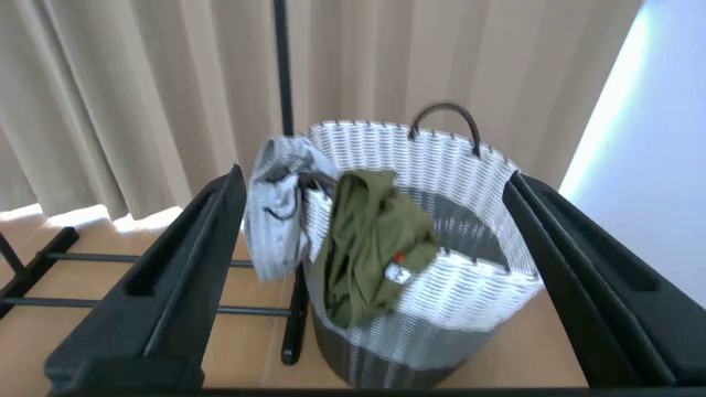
[INFO] pixel (x=122, y=188) vs pixel (x=672, y=93) depth delta: 31.1cm
[INFO] distance from camera to pixel (x=51, y=90): 87.9cm
[INFO] pixel (x=568, y=369) range from camera: 77.5cm
